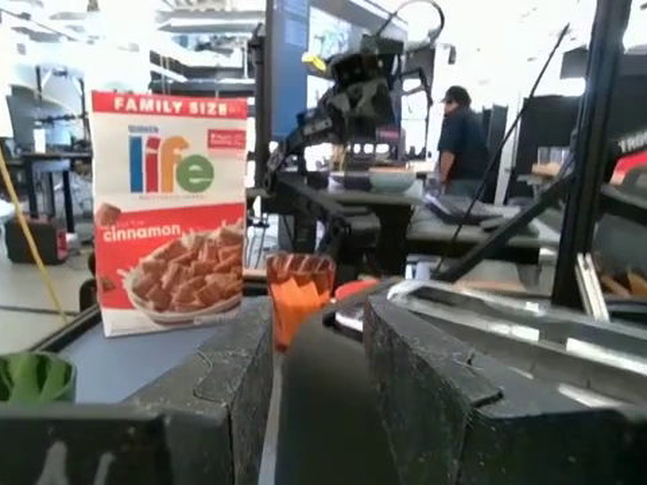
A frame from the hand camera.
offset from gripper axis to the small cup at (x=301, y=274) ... right 10 millimetres / down 154 millimetres
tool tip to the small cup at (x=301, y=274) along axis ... 386 millimetres
